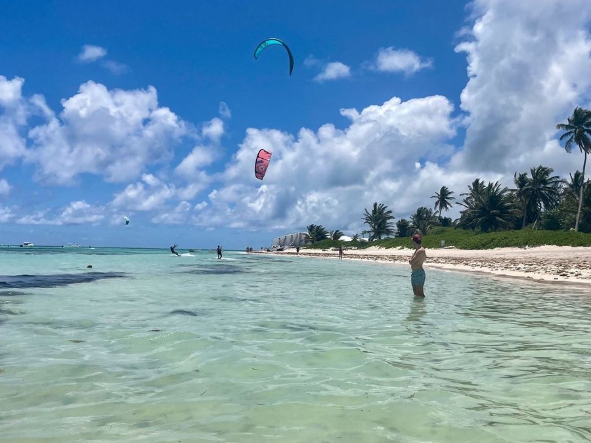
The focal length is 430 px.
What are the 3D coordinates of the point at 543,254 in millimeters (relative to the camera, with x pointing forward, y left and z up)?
(37094, -21566, -2873)

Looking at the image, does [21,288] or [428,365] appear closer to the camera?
[428,365]

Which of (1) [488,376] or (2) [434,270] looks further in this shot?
(2) [434,270]

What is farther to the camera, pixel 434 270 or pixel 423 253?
pixel 434 270

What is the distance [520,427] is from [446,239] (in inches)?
2437

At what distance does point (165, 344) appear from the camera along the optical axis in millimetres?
7248

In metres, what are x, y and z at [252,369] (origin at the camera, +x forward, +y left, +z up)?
(5.77, 0.58, -2.00)

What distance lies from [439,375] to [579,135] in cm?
6438

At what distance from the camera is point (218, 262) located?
49055 mm

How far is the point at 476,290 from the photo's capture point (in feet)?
55.3

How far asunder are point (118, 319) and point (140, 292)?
6275 millimetres

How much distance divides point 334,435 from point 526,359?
13.0 feet

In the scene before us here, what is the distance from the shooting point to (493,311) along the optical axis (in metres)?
11.1

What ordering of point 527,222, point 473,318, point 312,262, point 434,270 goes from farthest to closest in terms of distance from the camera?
point 527,222, point 312,262, point 434,270, point 473,318

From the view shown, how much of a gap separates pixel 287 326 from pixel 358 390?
4.23 m

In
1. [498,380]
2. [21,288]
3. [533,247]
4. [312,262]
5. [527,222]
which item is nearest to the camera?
[498,380]

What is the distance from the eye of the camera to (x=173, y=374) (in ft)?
18.1

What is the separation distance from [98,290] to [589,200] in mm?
58017

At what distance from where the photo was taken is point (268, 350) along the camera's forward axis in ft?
22.5

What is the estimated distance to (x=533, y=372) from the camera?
5.51m

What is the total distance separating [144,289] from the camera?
16.8 metres

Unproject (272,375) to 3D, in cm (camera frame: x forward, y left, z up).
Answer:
(547, 30, -198)

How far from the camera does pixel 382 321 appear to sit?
956 centimetres
